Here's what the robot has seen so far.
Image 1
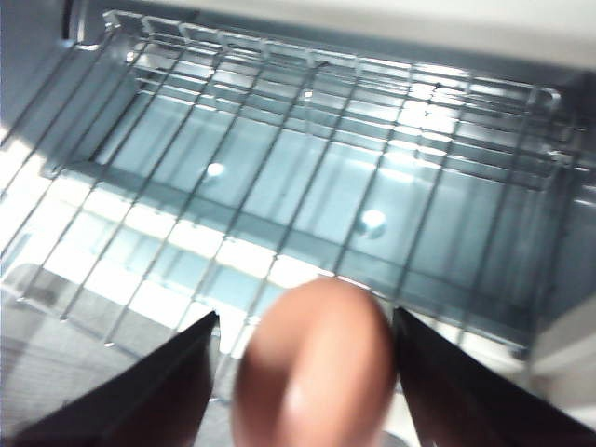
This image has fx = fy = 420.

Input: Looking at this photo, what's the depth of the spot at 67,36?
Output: about 23.2 centimeters
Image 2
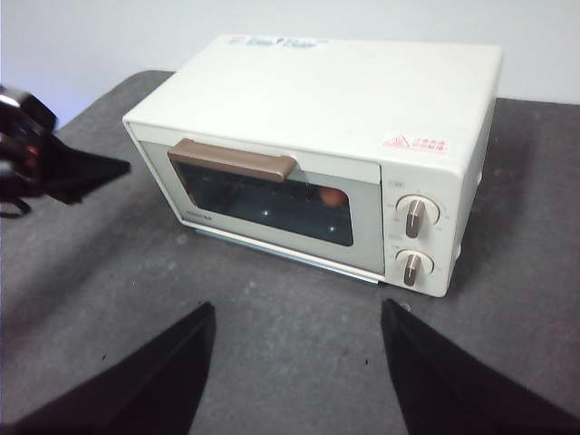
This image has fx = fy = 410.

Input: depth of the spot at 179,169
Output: about 49.6 centimeters
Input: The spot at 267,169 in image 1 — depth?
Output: about 25.0 centimeters
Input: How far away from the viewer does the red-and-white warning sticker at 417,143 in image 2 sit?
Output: about 33.6 centimeters
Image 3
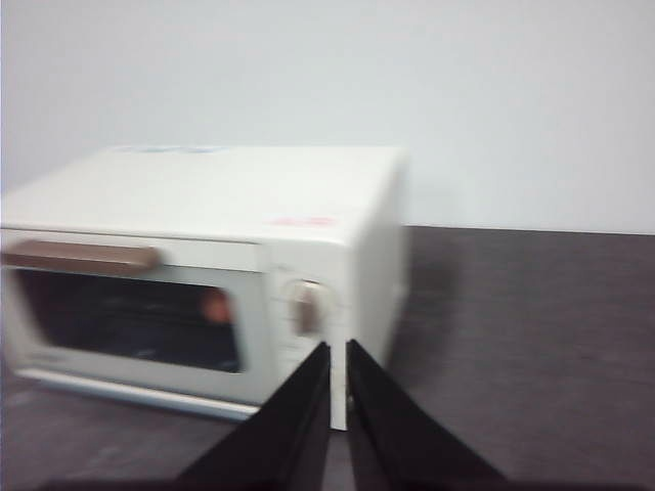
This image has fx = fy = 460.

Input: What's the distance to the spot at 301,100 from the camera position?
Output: about 71.1 centimeters
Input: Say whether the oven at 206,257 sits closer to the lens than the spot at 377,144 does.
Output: yes
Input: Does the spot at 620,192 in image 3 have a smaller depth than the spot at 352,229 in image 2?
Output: no
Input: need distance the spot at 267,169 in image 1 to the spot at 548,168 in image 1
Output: about 14.8 centimeters
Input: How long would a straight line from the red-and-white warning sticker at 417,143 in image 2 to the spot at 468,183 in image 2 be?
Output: about 6.7 centimeters
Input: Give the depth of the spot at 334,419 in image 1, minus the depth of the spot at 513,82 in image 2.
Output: -58.5 centimeters
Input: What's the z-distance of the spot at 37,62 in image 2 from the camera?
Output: about 117.5 centimeters
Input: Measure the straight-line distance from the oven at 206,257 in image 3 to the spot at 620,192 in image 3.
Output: about 59.1 centimeters
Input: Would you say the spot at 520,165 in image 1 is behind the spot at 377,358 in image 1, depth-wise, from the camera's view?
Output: yes
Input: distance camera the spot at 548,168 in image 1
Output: about 20.6 centimeters
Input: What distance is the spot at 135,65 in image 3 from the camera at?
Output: about 75.0 centimeters
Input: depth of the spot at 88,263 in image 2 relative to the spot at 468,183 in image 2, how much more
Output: about 22.9 centimeters
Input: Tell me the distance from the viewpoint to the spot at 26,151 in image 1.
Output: about 22.3 centimeters
